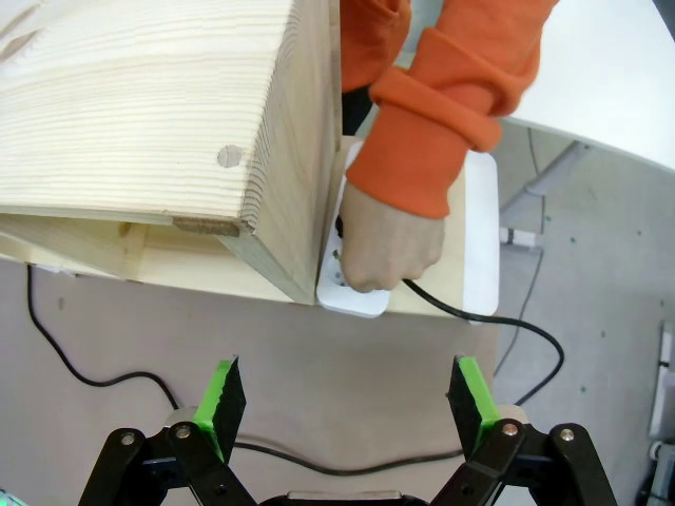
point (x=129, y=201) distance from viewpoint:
11.1 cm
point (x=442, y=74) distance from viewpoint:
23.3 cm
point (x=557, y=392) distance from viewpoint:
123.4 cm
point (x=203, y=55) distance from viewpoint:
12.3 cm
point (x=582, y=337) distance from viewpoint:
127.7 cm
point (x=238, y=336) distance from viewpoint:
43.7 cm
